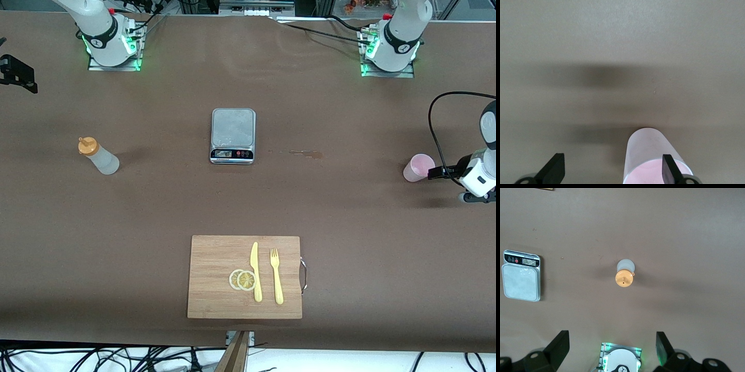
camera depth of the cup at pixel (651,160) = 6.3 inches
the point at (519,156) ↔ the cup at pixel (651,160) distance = 8.1 inches
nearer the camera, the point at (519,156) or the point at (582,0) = the point at (582,0)
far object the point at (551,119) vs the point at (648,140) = the point at (551,119)
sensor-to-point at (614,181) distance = 10.6 inches
